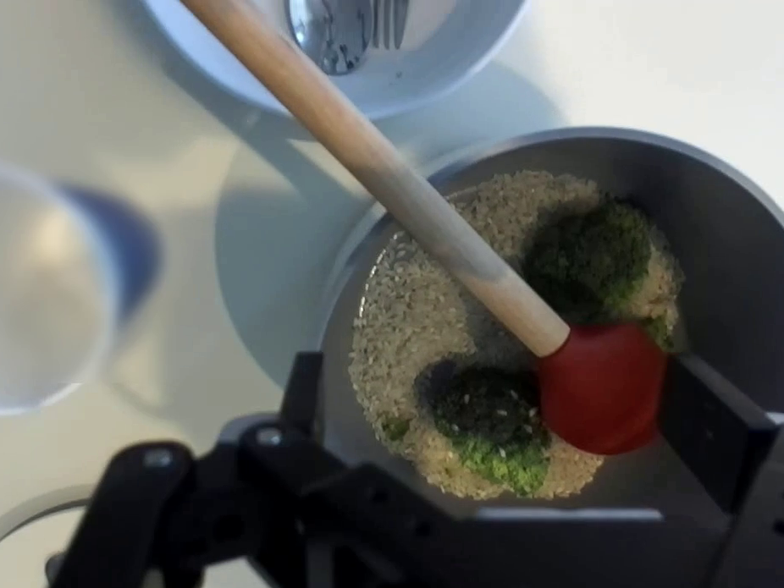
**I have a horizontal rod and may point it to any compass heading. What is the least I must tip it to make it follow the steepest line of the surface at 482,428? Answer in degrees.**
22 degrees.

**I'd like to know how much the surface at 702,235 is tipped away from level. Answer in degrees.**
89 degrees.

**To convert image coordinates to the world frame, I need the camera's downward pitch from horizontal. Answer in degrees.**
78 degrees.

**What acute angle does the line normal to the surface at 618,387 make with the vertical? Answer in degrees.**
15 degrees.

